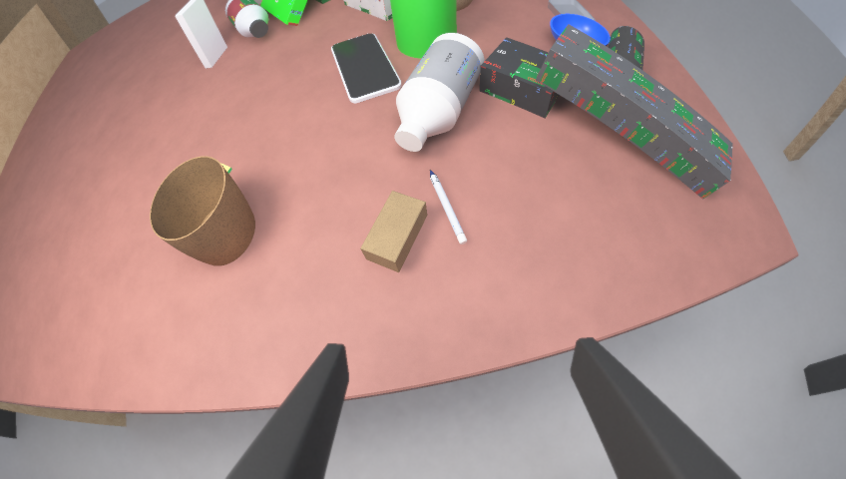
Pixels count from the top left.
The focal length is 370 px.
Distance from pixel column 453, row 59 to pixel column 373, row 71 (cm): 13.3
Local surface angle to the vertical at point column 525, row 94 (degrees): 0
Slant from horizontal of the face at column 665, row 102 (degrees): 11
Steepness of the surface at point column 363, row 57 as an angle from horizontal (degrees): 0
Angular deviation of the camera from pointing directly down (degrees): 26
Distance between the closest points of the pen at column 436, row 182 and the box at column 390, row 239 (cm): 1.7
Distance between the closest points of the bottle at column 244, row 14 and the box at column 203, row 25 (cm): 2.8
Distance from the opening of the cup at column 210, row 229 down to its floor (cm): 7.6
